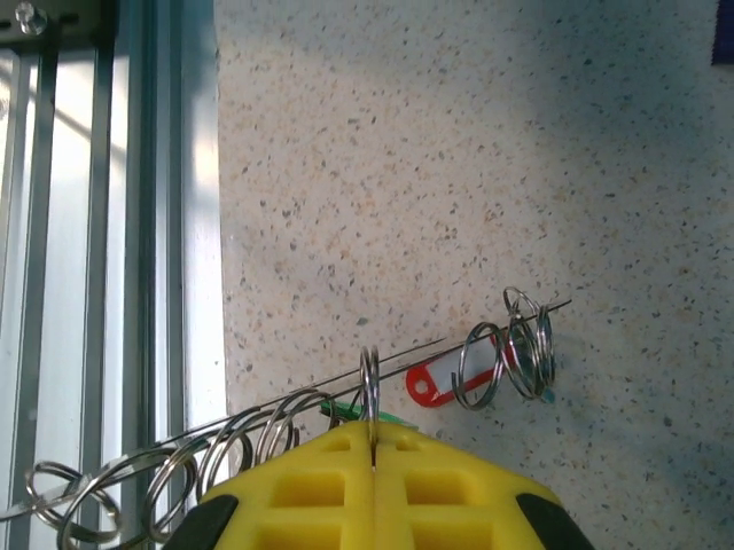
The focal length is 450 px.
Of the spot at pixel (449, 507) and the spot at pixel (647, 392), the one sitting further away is the spot at pixel (647, 392).
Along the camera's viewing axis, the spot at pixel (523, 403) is 0.19 m out.
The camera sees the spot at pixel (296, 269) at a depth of 0.21 m.
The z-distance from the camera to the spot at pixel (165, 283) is 0.21 m.
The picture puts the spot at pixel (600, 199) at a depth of 0.21 m.
